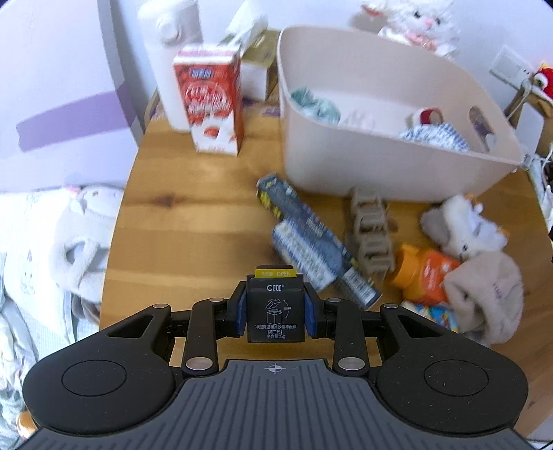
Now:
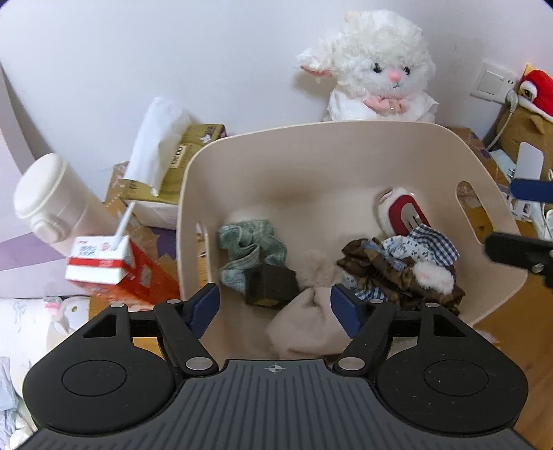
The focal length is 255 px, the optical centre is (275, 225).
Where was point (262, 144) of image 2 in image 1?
[336, 38]
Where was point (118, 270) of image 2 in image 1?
[230, 58]
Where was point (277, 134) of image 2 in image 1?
[348, 35]
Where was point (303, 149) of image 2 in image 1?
[363, 52]
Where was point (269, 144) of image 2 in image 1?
[340, 40]
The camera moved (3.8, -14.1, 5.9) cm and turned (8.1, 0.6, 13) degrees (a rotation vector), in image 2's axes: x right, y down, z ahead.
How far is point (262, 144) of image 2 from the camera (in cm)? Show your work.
In image 1: (336, 38)
Lens distortion: too large to triangulate
Estimated depth ≈ 24.0 cm
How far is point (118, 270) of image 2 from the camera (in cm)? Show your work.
In image 1: (230, 58)
Lens distortion: too large to triangulate
Estimated depth ≈ 15.2 cm
